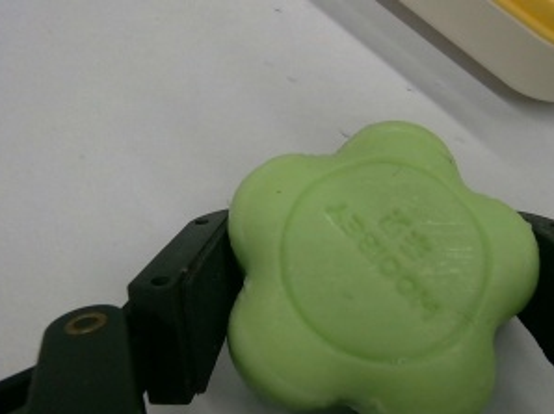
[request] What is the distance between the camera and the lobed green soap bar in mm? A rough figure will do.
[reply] Roughly 65 mm.
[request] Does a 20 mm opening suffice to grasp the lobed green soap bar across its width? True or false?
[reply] False.
